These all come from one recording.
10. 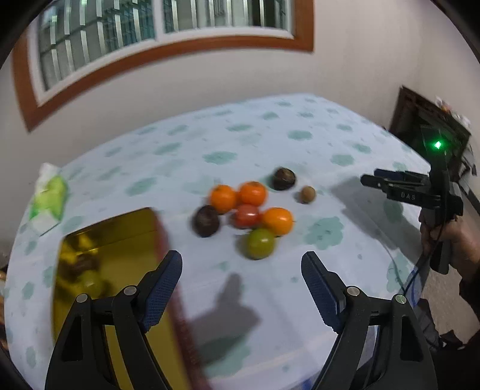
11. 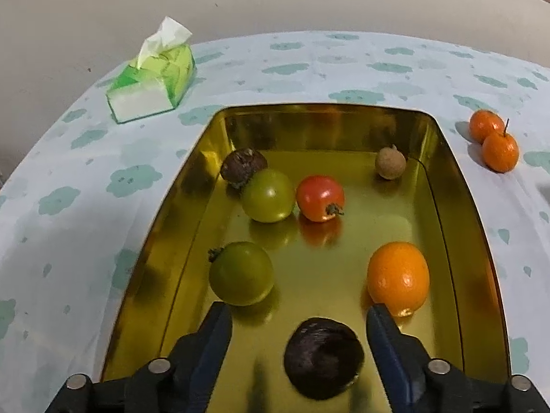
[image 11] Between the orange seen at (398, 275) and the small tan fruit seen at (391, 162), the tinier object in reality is the small tan fruit.
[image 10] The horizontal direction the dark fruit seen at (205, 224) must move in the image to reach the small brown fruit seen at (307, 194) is right.
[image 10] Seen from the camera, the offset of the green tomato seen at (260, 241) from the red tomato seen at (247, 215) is 1.3 centimeters to the right, 2.5 centimeters down and 3.2 centimeters back.
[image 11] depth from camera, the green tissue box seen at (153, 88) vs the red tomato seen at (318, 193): farther
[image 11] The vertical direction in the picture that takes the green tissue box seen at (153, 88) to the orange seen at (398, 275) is down.
